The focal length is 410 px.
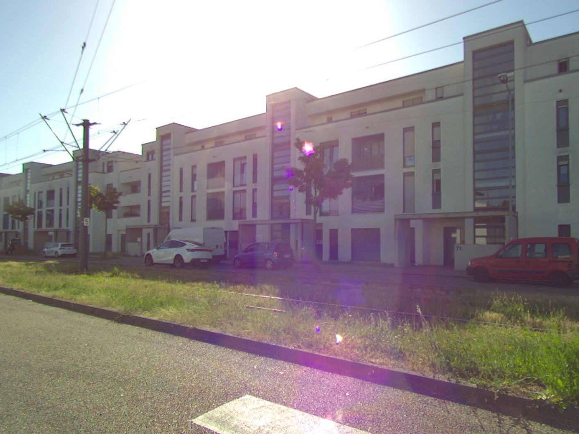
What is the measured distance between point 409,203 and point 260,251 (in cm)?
999

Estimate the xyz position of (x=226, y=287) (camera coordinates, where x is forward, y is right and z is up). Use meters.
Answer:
(12.61, -1.93, -2.10)

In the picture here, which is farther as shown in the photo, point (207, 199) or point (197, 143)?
point (197, 143)

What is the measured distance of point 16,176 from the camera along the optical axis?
68888mm

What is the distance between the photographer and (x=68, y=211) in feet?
180

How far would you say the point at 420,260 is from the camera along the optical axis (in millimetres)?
25113

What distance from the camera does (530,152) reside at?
2166cm

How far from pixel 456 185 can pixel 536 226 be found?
15.5 ft

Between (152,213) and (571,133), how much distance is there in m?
36.9

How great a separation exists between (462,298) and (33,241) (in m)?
66.6

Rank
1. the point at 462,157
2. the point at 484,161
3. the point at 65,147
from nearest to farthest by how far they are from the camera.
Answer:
the point at 65,147 → the point at 462,157 → the point at 484,161

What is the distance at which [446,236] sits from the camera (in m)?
25.6

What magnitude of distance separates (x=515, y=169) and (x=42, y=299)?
81.4 ft

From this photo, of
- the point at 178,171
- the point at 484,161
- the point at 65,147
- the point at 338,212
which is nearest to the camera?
the point at 65,147

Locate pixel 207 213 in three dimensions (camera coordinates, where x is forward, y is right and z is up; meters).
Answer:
(38.14, -7.59, 0.25)

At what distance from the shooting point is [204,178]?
126 ft

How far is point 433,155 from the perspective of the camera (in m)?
25.0

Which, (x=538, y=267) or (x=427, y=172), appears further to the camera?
(x=427, y=172)

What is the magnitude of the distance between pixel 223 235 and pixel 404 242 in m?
11.7

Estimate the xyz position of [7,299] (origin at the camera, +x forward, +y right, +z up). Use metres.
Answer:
(9.82, -6.71, -1.90)

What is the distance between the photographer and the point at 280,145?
33.4 m

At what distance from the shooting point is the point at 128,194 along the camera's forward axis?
50.0 m
